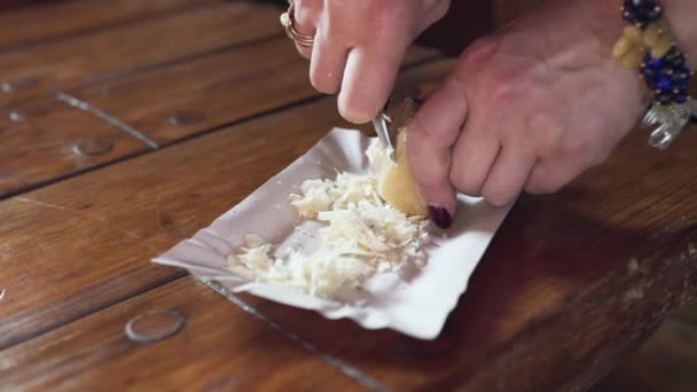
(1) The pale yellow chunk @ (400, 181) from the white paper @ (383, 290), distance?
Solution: 87mm
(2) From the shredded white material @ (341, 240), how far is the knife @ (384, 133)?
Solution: 71mm
